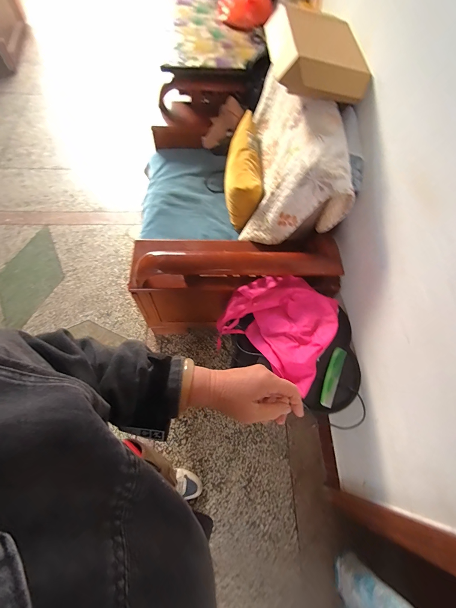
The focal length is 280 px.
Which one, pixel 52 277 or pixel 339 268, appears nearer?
pixel 339 268

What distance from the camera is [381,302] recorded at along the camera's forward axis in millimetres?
910

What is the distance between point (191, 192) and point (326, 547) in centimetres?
176.8

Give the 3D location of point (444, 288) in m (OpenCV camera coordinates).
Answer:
(0.556, -0.039, 0.730)

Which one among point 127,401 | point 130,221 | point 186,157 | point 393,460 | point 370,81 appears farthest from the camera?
point 130,221

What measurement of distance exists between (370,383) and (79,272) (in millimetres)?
1725

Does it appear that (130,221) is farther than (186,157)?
Yes

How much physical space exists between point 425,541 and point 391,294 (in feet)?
2.139

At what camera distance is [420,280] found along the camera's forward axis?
796 mm

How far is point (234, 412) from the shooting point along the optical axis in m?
0.376

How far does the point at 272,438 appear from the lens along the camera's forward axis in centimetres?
140.7

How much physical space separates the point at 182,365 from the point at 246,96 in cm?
164.7

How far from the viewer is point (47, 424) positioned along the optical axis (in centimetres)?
16.1

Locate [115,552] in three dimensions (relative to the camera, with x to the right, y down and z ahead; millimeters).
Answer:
(-68, 150, 171)

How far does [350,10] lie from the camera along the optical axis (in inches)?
45.83

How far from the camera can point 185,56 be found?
1.534 metres

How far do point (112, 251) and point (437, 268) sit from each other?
5.662 ft

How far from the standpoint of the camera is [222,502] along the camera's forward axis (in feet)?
4.197

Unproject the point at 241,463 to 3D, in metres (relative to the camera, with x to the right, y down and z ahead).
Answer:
(0.063, 0.760, 1.350)

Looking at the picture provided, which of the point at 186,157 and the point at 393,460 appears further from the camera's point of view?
the point at 186,157

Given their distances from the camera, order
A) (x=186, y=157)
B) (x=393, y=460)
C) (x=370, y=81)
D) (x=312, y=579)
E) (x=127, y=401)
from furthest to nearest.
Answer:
(x=186, y=157) → (x=312, y=579) → (x=370, y=81) → (x=393, y=460) → (x=127, y=401)

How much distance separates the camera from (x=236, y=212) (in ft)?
4.393

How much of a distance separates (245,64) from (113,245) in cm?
128.9
